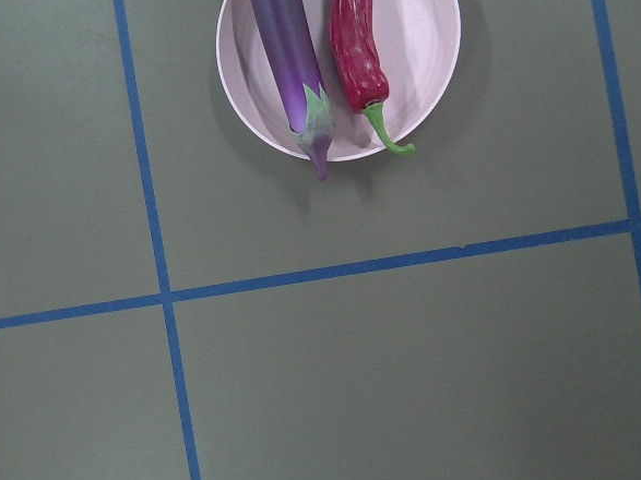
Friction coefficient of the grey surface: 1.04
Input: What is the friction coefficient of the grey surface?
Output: The friction coefficient of the grey surface is 1.04.
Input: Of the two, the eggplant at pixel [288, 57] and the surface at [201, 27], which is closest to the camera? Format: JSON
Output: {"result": "eggplant at pixel [288, 57]"}
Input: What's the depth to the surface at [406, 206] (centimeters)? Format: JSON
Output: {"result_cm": 42.9}
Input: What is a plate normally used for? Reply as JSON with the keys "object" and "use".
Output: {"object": "plate", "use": "holding or serving food"}
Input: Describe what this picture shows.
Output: A long purple eggplant and a red chili pepper lie on a pale pink plate, on a grey surface marked with blue lines.
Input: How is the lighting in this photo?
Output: The lighting is rather dim and soft, but everything can be seen clearly.
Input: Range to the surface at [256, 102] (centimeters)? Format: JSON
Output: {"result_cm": 44.0}
